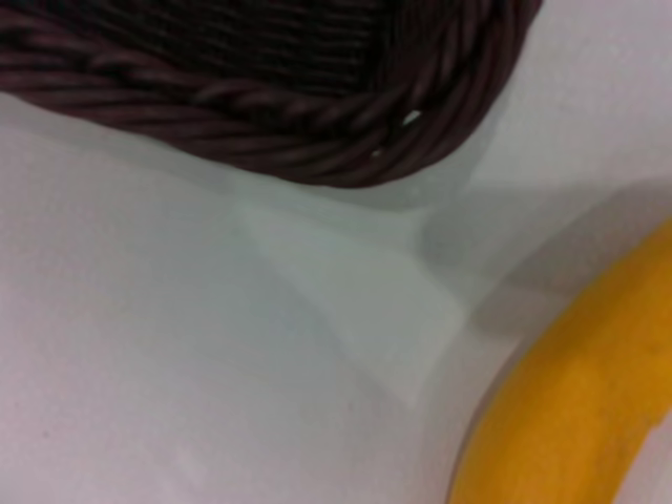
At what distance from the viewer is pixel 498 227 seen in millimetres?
250

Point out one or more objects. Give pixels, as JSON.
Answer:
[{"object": "banana", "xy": [567, 410]}]

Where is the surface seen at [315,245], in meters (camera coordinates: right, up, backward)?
(-0.011, 0.003, -0.246)

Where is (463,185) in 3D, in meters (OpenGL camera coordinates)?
(0.047, 0.027, -0.250)

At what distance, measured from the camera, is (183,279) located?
0.796ft

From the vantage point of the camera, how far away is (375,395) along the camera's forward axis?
24.5cm

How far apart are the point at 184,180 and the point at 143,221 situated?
22 mm

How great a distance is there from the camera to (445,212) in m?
0.249

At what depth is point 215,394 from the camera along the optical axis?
0.790 ft

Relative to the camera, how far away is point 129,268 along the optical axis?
0.794 feet

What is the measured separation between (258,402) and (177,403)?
3.0 cm

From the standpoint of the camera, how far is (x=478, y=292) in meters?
0.249

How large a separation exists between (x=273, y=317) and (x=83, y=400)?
0.076m

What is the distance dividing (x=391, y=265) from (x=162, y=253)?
8.8 centimetres

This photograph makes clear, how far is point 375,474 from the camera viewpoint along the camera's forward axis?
0.800ft
